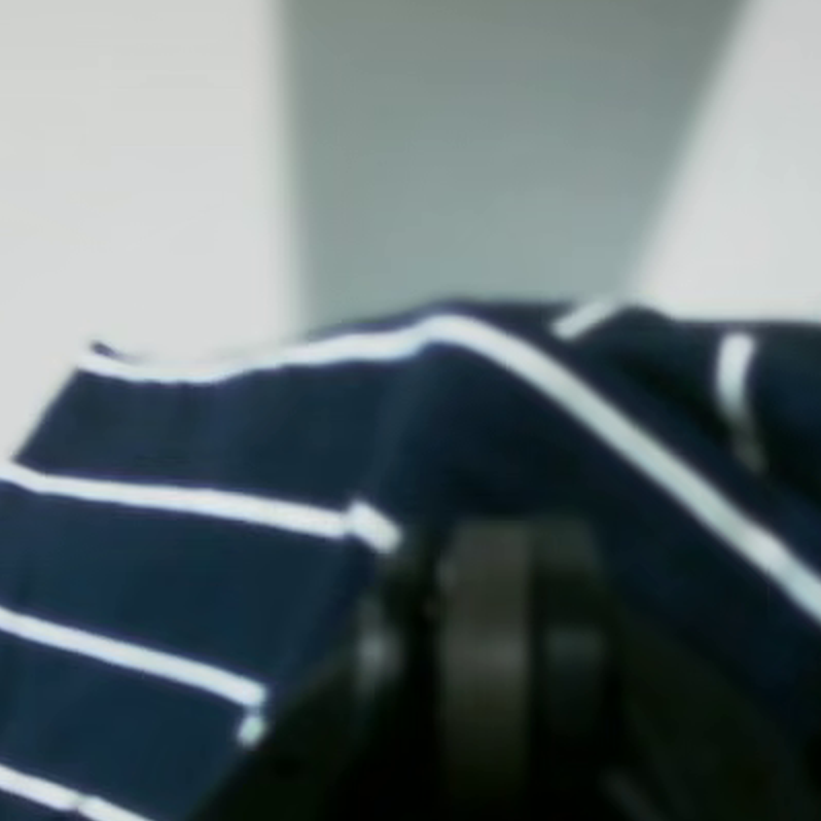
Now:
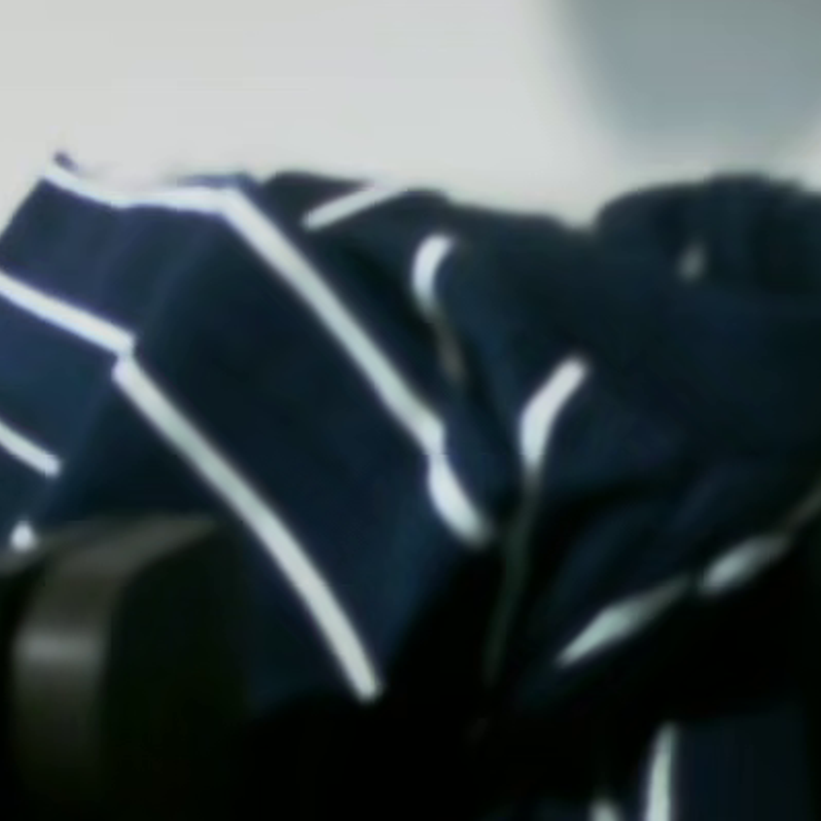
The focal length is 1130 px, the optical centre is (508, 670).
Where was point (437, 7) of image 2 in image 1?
[214, 317]
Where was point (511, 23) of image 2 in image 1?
[271, 342]
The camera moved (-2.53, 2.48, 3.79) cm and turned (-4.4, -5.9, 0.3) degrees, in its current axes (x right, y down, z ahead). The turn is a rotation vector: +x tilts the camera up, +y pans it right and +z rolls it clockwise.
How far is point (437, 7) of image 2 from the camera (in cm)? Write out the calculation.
In image 1: (214, 317)
Lens distortion: small
Corrected for the turn = (214, 317) rotated by (4.4, 5.9, -0.3) degrees = (327, 229)
Parallax in y = 229 - 7 = 222 px
Pixels from centre = 229 - 670 = -441 px
Depth = (focal length * move down - pixels from centre * move ahead) / parallax = (1130 * 2.48 - (-441) * 3.79) / 222 = (2802.4 - (-1671.39)) / 222 = 4473.79 / 222 = 20.2 cm
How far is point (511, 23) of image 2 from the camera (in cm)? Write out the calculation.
In image 1: (271, 342)
Lens distortion: small
Corrected for the turn = (271, 342) rotated by (4.4, 5.9, -0.3) degrees = (384, 253)
Parallax in y = 253 - 23 = 230 px
Pixels from centre = 253 - 670 = -417 px
Depth = (focal length * move down - pixels from centre * move ahead) / parallax = (1130 * 2.48 - (-417) * 3.79) / 230 = (2802.4 - (-1580.43)) / 230 = 4382.83 / 230 = 19.1 cm
